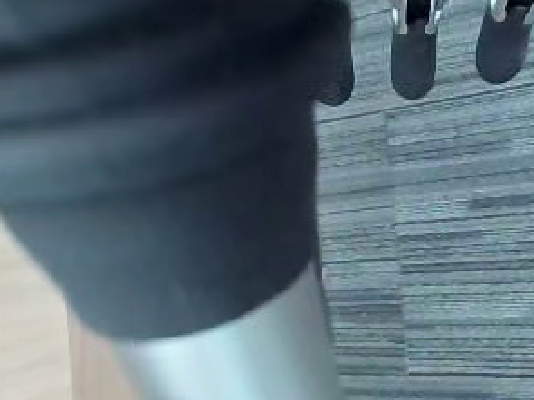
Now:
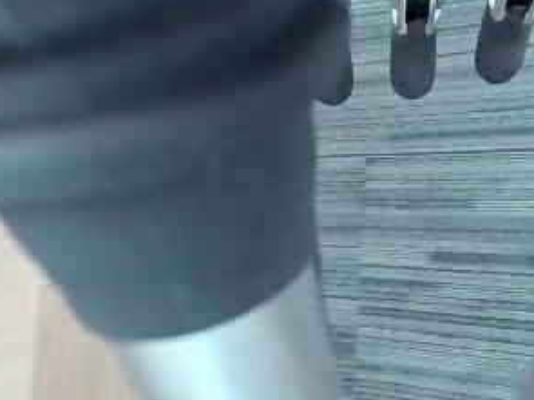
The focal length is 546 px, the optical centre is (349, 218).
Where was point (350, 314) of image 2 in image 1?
[391, 275]
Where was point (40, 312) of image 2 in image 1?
[73, 317]
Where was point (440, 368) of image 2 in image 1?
[493, 316]
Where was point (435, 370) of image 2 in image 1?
[488, 318]
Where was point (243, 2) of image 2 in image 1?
on the gripper
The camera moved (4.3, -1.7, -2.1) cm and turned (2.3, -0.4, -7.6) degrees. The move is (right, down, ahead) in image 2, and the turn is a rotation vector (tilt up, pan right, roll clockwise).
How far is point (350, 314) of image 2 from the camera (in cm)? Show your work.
Match in image 1: (391, 275)
Lens distortion: small
Without the rotation = (391, 275) rotated by (-2.3, 0.4, 7.6) degrees = (386, 303)
Parallax in x = 386 − 350 = 36 px
Pixels from centre = 386 − 349 = 37 px
Depth = (focal length × move right − pixels from centre × move ahead) ÷ parallax = (546 × 4.3 − 37 × (-2.1)) ÷ 36 = (2347.8 − (-77.7)) ÷ 36 = 2425.5 ÷ 36 = 67.4 cm
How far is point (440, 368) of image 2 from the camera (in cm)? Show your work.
Match in image 1: (493, 316)
Lens distortion: small
Without the rotation = (493, 316) rotated by (-2.3, 0.4, 7.6) degrees = (483, 358)
Parallax in x = 483 − 440 = 43 px
Pixels from centre = 483 − 349 = 134 px
Depth = (focal length × move right − pixels from centre × move ahead) ÷ parallax = (546 × 4.3 − 134 × (-2.1)) ÷ 43 = (2347.8 − (-281.4)) ÷ 43 = 2629.2 ÷ 43 = 61.1 cm
